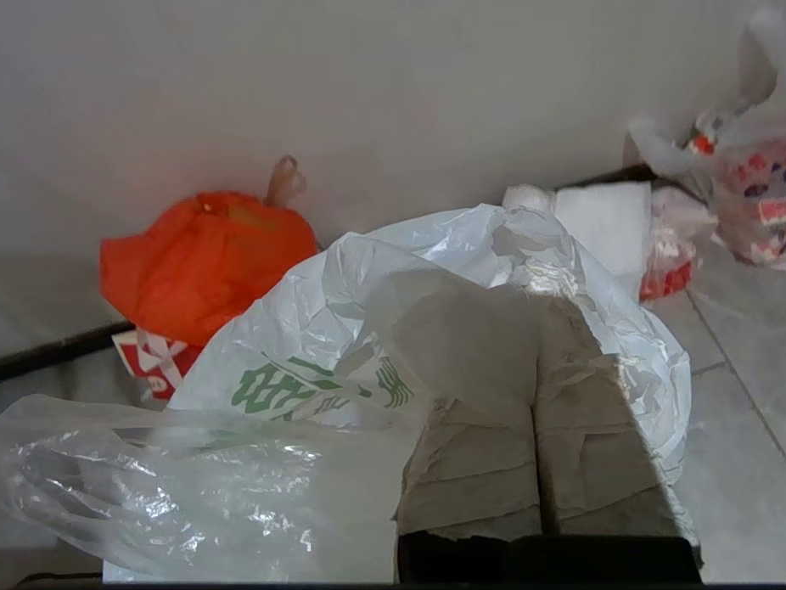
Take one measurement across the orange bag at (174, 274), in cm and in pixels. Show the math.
Actual size ≈ 20.3 cm
Edge pixels: (125, 316), (262, 203)
Size in pixels = √((262 − 125)² + (316 − 203)²) = 178 px
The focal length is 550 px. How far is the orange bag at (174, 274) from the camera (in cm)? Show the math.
Depth = focal length × actual size ÷ size in pixels = 550 × 20.3 ÷ 178 = 62.7 cm
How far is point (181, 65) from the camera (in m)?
0.583
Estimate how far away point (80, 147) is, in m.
0.624
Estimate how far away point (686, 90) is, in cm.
85.4
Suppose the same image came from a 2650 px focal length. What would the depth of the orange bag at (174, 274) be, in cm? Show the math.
Depth = focal length × actual size ÷ size in pixels = 2650 × 20.3 ÷ 178 = 302.2 cm
